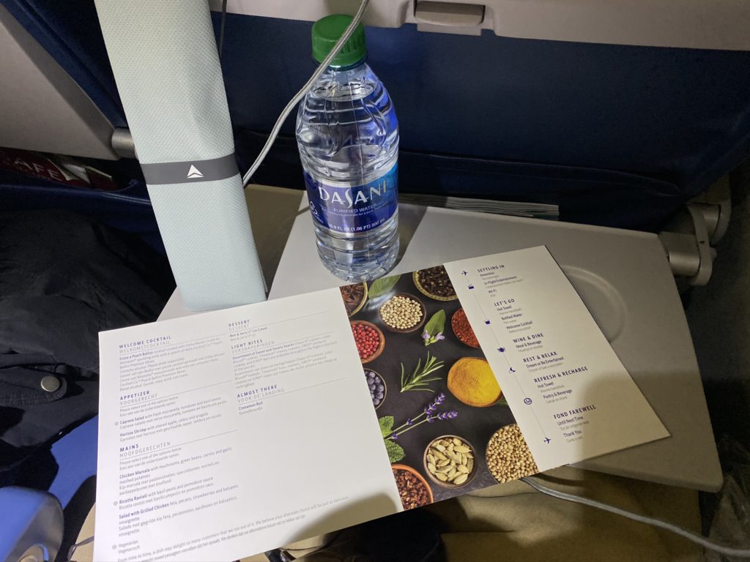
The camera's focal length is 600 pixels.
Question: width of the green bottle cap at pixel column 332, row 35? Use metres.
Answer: 0.029 m

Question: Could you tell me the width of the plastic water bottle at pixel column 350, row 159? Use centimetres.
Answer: 6.0 cm

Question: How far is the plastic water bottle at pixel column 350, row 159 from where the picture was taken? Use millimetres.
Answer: 392 mm

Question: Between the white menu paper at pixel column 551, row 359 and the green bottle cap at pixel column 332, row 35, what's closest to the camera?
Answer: the green bottle cap

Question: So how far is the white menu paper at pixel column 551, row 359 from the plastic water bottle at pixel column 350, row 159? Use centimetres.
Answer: 17.8 cm

